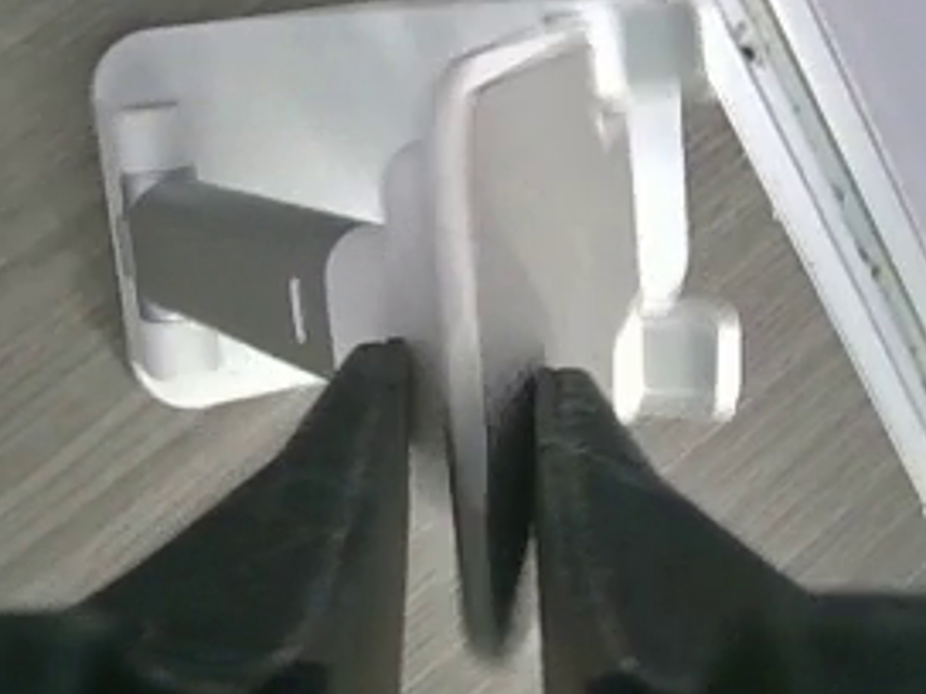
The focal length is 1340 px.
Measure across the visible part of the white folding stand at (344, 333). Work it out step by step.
Physical span ~ 10.7 cm
Opposite edges: (132, 363), (679, 288)
Span in pixels = sqrt((679 - 132)**2 + (363 - 288)**2) = 552 px
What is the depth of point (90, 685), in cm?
4.0
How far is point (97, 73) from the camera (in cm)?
22.2
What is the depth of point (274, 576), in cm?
8.4
